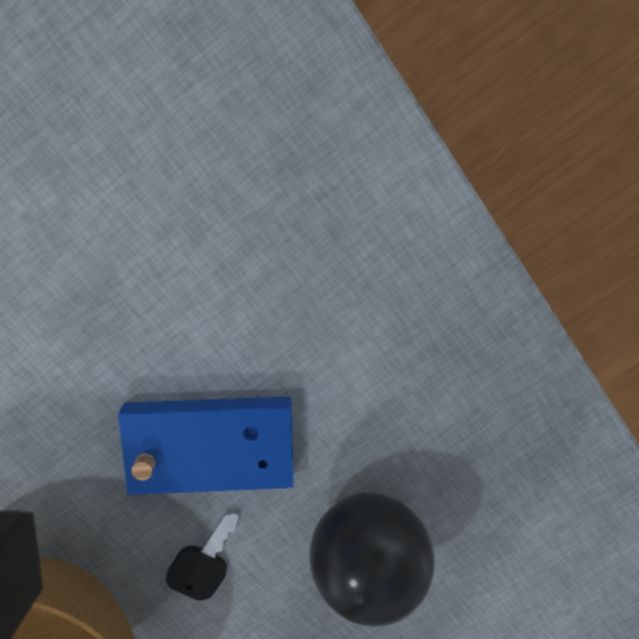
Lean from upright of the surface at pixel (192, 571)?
90°
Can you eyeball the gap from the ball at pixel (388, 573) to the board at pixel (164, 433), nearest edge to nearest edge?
0.018 meters
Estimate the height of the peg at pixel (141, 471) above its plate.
0.008 meters
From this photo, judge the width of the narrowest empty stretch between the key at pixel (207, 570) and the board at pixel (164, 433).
0.018 meters
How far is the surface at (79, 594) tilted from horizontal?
74°
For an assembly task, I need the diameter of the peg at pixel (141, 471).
0.009 meters
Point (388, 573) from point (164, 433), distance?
0.113 meters
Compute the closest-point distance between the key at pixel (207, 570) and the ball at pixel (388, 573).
0.038 meters
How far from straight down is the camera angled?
17°
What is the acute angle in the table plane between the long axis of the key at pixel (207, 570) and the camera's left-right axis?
58°
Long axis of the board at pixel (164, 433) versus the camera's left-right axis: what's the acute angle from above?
0°
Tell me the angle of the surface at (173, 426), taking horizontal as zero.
0°
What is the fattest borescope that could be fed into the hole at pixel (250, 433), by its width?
0.007 meters
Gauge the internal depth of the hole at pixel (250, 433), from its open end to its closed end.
0.003 meters
